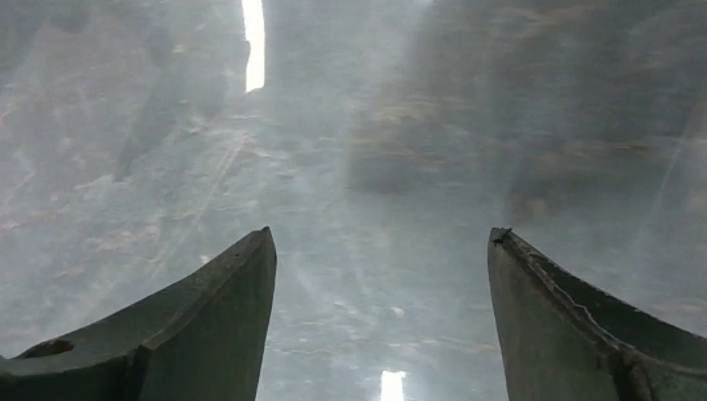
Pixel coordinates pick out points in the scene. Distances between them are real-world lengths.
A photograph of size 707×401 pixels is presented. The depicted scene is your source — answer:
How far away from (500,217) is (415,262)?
1.21 inches

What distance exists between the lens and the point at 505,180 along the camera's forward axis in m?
0.155

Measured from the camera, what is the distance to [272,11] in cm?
16.6

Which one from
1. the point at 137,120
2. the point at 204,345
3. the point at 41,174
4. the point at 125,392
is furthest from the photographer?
the point at 41,174

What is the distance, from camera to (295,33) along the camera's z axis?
16.5cm

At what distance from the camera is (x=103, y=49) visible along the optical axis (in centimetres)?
19.5

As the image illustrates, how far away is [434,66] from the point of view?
0.152m

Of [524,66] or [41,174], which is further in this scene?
[41,174]

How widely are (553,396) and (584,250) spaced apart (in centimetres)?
7.1

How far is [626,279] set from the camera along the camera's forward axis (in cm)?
15.2

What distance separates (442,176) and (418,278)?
1.35 inches

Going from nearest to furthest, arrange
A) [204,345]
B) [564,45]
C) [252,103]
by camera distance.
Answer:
[204,345] → [564,45] → [252,103]

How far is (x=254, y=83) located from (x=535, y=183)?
8.9 centimetres

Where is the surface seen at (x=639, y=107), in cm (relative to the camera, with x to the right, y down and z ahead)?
(7.1, -2.3, 13.6)

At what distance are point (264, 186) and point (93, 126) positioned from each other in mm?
71

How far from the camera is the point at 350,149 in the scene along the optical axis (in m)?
0.171

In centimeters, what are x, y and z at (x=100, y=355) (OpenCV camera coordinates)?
(-3.1, 1.9, 7.3)

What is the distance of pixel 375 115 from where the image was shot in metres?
0.164

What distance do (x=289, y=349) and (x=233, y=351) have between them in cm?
10.1

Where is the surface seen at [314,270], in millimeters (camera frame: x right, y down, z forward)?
(-12, 23, 192)

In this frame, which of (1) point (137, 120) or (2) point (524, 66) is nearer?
(2) point (524, 66)

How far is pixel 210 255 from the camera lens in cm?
20.8

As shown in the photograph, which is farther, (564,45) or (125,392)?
(564,45)
